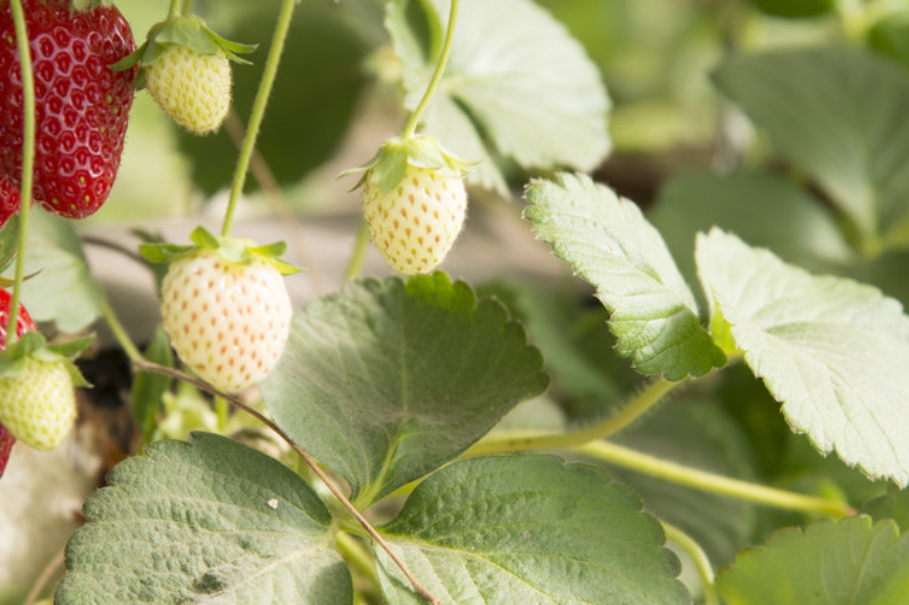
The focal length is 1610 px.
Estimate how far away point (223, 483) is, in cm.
33.5
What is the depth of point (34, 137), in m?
0.300
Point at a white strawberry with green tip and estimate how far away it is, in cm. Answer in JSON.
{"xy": [225, 307], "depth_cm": 29.6}
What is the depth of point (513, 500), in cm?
34.2
